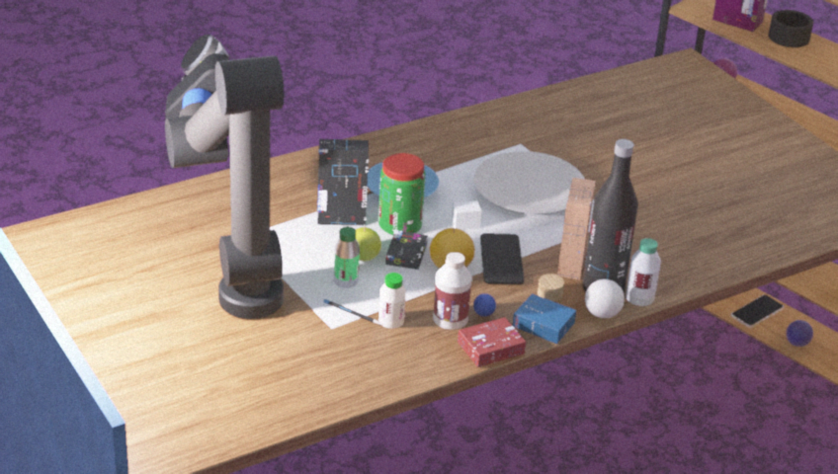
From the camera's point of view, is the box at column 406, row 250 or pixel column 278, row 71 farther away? box at column 406, row 250
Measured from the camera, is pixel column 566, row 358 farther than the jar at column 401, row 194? yes
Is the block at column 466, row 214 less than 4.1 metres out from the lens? yes
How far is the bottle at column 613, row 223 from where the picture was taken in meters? 2.79
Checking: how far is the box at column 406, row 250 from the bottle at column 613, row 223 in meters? 0.39
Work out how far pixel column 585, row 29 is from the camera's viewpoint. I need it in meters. 5.41
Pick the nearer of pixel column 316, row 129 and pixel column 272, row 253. pixel column 272, row 253
